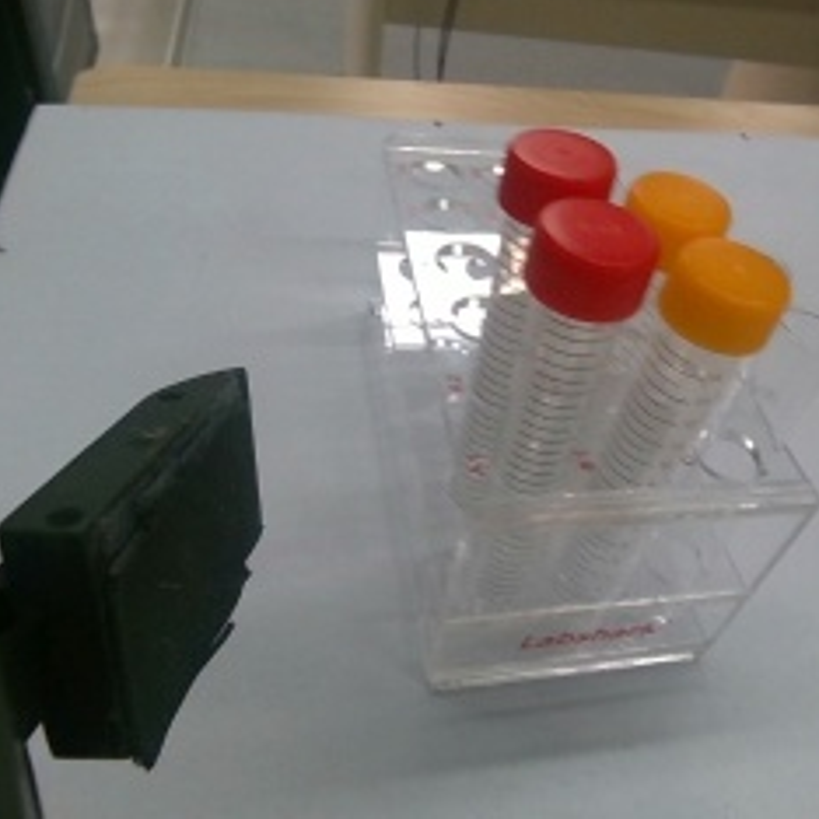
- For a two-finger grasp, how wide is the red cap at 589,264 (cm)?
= 1.9
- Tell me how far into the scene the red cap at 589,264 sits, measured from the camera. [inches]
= 4.5
